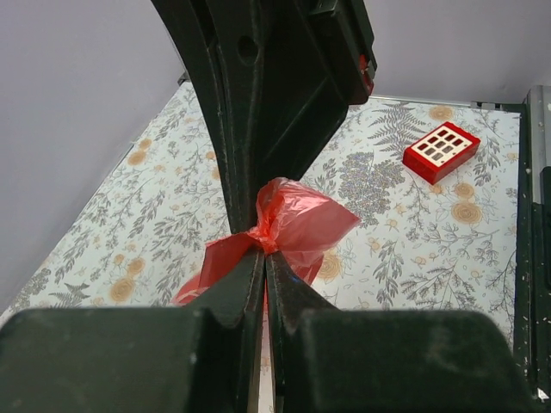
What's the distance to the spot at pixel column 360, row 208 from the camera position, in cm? 52.5 centimeters
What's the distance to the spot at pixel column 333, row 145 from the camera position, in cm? 61.1 centimeters
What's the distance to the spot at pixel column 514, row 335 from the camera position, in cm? 38.9 centimeters
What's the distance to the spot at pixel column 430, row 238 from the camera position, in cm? 47.6 centimeters
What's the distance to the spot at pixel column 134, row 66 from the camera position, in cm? 71.2 centimeters
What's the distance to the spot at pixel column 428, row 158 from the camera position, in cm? 51.5 centimeters
